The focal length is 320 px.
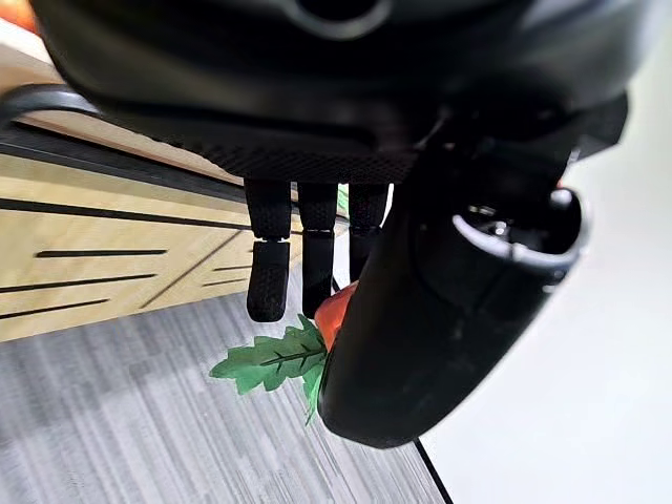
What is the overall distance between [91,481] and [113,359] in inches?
10.22

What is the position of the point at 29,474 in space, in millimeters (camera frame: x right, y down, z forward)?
(-575, 372, 554)

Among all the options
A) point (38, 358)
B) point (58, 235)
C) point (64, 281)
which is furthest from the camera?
point (38, 358)

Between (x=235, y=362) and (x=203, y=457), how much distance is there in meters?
0.918

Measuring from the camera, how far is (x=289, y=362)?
0.439ft

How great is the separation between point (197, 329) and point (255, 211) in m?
1.038

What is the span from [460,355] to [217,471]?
103.5 cm

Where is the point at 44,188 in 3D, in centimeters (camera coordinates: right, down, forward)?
(-29.8, -7.4, 30.7)

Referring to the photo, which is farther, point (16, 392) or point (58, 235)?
point (16, 392)

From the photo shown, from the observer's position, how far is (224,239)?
27.37 inches

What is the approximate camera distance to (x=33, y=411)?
60.6 centimetres

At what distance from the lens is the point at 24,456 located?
1.837 ft

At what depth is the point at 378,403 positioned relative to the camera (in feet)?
0.234

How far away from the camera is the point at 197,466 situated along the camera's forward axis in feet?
2.700

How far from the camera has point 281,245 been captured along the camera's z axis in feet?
0.485

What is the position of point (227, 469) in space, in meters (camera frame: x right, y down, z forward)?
(-0.346, 0.565, 0.885)

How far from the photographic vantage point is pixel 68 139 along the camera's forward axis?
0.836 ft

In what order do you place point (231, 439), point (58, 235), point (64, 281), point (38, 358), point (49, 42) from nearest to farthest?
point (49, 42) < point (58, 235) < point (64, 281) < point (38, 358) < point (231, 439)

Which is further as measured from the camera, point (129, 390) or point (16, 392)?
point (129, 390)

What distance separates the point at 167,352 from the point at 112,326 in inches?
6.11

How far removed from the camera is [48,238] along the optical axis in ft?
1.253

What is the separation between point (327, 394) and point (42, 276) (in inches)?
22.36

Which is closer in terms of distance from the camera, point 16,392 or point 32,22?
point 32,22
